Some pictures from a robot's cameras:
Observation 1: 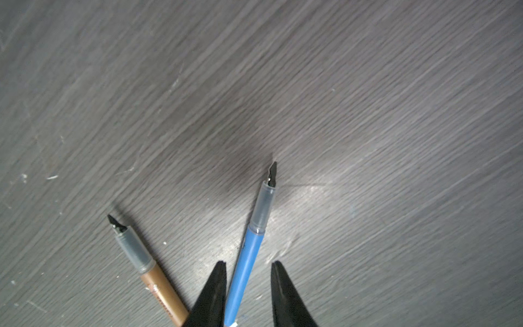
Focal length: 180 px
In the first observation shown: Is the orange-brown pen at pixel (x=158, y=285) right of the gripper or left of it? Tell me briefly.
Left for the orange-brown pen at pixel (x=158, y=285).
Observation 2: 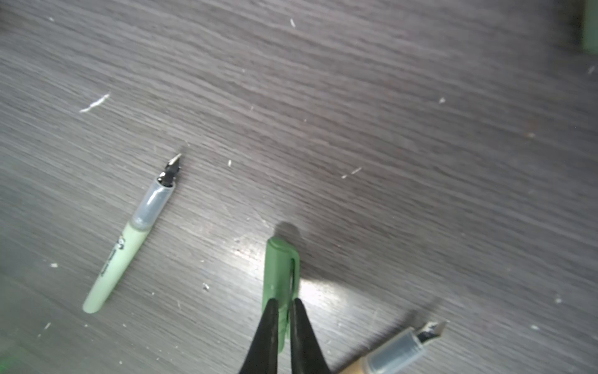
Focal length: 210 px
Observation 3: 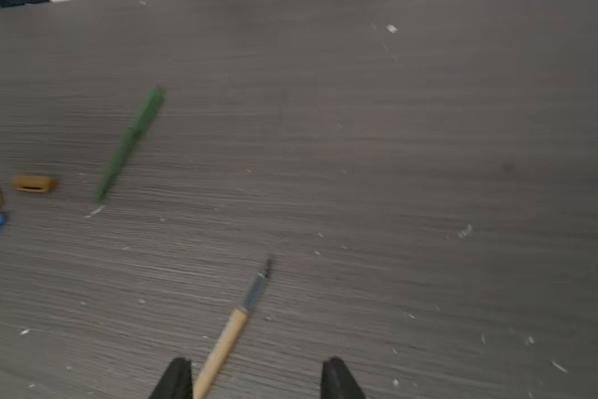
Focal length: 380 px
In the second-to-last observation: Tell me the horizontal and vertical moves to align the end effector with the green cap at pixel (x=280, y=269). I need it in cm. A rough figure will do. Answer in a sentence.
Move the gripper 0 cm left and 1 cm up.
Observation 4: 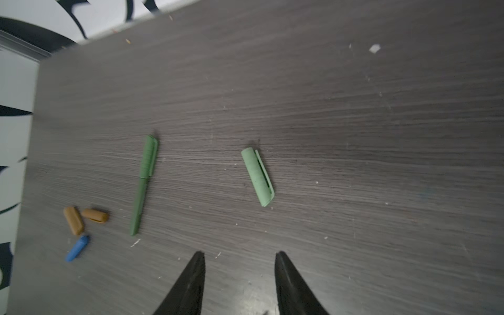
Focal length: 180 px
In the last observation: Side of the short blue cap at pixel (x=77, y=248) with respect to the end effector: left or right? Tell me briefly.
Left, judging by the image.
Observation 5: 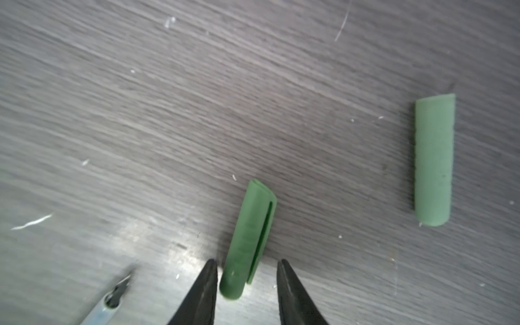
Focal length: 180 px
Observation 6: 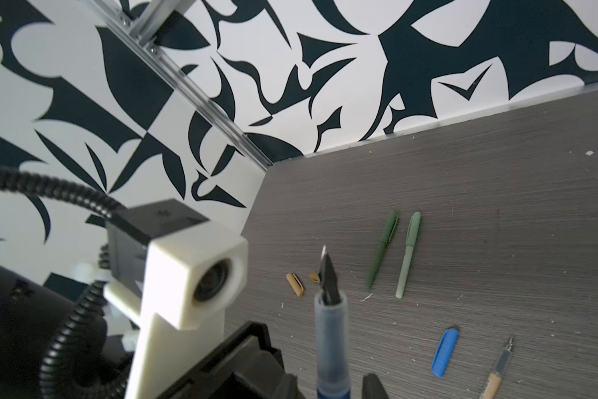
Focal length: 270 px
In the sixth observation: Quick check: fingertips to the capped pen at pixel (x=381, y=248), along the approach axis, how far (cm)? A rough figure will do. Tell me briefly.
Roughly 34 cm.
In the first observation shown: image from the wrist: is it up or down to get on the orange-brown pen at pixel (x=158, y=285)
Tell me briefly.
Looks like down.
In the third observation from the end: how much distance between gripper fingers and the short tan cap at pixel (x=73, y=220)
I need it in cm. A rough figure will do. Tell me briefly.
About 38 cm.
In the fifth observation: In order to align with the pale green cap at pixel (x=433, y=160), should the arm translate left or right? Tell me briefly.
Easy: right.
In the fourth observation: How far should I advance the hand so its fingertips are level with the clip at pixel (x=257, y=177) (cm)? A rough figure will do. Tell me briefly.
Looks like 9 cm.
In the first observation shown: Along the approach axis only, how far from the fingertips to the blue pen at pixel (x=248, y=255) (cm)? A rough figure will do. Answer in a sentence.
The blue pen at pixel (x=248, y=255) is 2 cm ahead.
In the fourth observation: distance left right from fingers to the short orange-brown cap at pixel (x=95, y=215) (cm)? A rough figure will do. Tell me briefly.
Maybe 24 cm left.
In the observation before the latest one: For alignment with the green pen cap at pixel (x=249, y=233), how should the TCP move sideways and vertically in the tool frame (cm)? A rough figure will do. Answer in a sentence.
It needs 0 cm right and 2 cm up.
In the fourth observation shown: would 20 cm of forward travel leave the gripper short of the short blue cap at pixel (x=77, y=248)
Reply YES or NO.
NO.
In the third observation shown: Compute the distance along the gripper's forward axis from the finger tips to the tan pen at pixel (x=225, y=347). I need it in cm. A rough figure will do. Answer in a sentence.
It's 13 cm.
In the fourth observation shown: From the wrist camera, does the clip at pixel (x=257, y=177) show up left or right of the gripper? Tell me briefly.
Right, I think.
